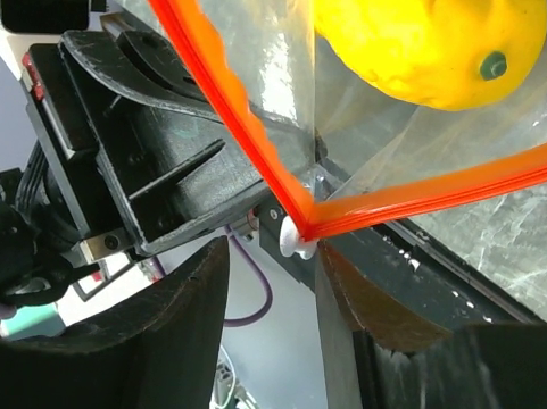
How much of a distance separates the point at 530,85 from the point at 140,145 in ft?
0.592

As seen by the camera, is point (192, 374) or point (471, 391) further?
point (192, 374)

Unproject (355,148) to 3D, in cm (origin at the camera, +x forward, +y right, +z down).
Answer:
(31.1, 5.7, -4.0)

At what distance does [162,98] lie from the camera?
6.77 inches

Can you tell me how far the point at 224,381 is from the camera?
782mm

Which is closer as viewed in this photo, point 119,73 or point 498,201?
point 119,73

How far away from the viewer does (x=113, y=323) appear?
0.263 ft

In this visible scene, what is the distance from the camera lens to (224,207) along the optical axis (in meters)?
0.166

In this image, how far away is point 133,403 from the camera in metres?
0.063

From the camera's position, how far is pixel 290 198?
0.452 feet

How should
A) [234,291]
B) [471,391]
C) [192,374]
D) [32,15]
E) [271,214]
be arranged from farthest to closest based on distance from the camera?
[234,291], [271,214], [32,15], [192,374], [471,391]

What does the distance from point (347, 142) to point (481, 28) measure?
196 millimetres

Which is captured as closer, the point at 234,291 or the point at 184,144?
the point at 184,144

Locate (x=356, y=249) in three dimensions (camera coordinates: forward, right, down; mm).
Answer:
(356, 66, 36)

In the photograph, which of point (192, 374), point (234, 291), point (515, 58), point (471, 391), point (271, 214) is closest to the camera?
point (471, 391)

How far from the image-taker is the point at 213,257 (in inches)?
4.93

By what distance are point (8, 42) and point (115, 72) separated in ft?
0.196

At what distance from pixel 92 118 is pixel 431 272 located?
0.758 ft

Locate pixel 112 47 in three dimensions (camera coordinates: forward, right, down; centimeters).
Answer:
(19.3, -7.0, -6.8)

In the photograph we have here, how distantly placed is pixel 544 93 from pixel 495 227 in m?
0.081

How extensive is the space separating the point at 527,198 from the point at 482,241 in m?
0.042

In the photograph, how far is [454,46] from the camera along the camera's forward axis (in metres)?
0.122

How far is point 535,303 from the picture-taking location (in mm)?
248
